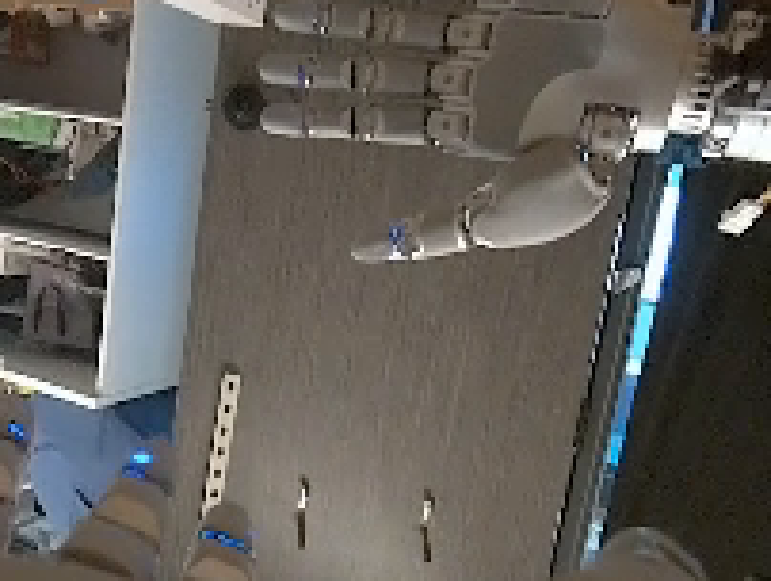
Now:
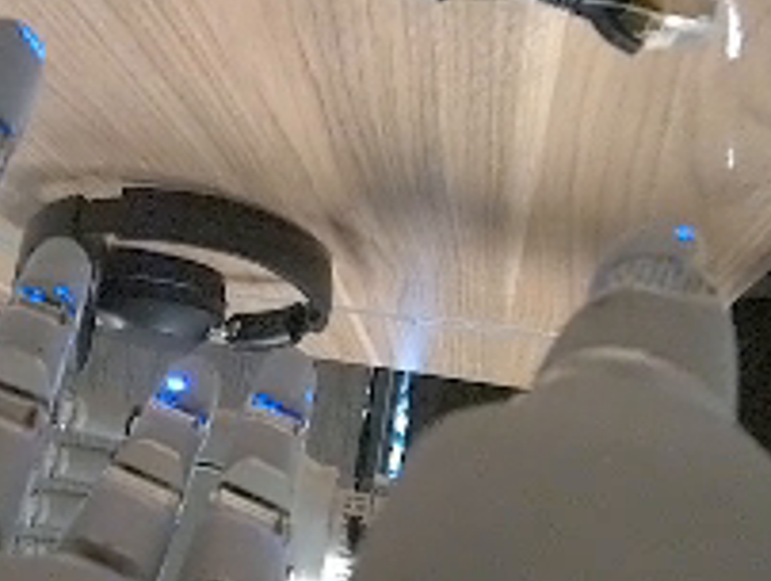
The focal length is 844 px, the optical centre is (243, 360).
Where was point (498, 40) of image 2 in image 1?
out of view
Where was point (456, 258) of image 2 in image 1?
out of view
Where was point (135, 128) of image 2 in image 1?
out of view
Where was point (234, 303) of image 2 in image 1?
out of view
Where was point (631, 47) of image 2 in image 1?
out of view
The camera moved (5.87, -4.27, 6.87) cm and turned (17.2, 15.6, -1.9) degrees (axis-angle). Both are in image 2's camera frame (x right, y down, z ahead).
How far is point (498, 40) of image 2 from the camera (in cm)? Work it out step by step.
Same point in image 1: out of view, so can't triangulate
Depth ≈ 24.6 cm
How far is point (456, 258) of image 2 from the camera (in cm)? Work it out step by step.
Same point in image 1: out of view, so can't triangulate
Depth ≈ 45.2 cm
